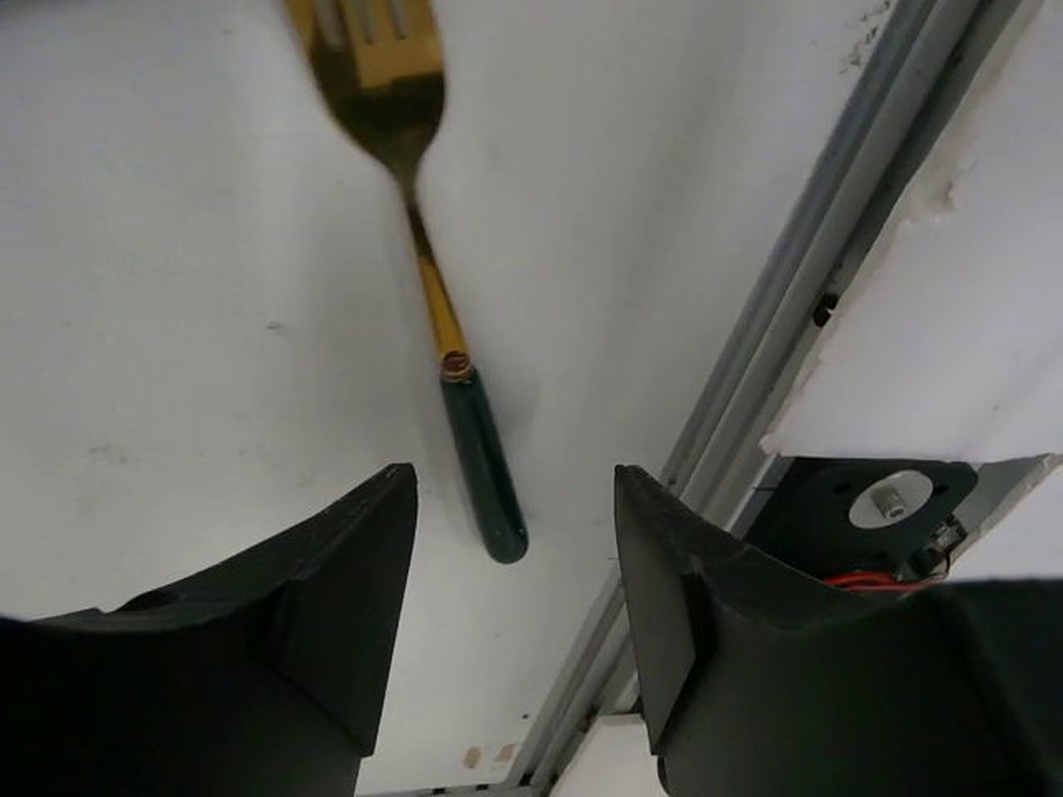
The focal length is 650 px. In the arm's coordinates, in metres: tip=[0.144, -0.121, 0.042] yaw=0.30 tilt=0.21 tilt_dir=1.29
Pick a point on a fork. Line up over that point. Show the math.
Fork: pixel (374, 53)
Where the gripper would land: (500, 387)
Offset right in the picture ≈ -0.019 m
Offset up in the picture ≈ 0.082 m
Picture right, in the arm's axes = (cos(yaw), sin(yaw)) = (cos(0.30), sin(0.30)) = (0.955, 0.296)
Picture up, in the arm's axes = (-sin(yaw), cos(yaw)) = (-0.296, 0.955)
Move = offset right × picture right + offset up × picture up = -0.019 × (0.955, 0.296) + 0.082 × (-0.296, 0.955) = (-0.042, 0.073) m
Target = tip + move = (0.144, -0.121) + (-0.042, 0.073) = (0.102, -0.048) m
Distance to move = √((-0.042)² + 0.073²) = 0.084 m
Lined up to begin with (within 0.02 m)? 0.084 ≥ 0.02, so no
